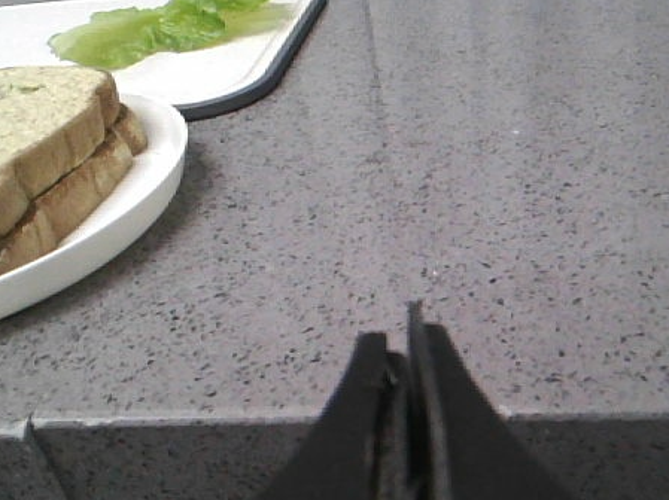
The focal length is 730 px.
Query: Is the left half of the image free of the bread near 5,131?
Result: no
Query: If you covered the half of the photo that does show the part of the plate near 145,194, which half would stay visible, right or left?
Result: right
